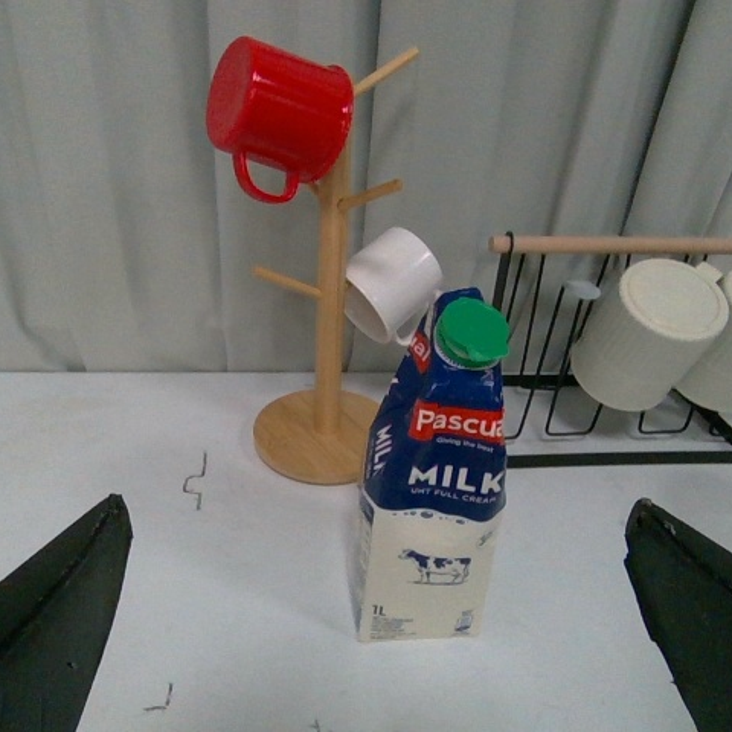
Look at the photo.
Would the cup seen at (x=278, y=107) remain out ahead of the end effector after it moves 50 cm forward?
Nope
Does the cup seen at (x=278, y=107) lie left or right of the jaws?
left
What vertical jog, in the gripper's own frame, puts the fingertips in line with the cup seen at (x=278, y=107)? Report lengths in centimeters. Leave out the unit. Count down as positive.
-2.8
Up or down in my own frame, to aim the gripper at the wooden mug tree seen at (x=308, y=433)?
down
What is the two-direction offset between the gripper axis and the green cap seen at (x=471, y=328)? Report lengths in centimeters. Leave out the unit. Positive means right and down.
+6.2, +4.6
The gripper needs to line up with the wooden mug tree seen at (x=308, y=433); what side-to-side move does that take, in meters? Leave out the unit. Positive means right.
-0.010
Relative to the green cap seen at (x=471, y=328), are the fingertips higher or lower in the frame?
Lower
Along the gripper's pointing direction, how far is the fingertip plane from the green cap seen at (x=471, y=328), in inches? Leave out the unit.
6.4
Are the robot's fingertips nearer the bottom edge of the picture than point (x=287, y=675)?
Nope
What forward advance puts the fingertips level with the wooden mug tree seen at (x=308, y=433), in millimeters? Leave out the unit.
351
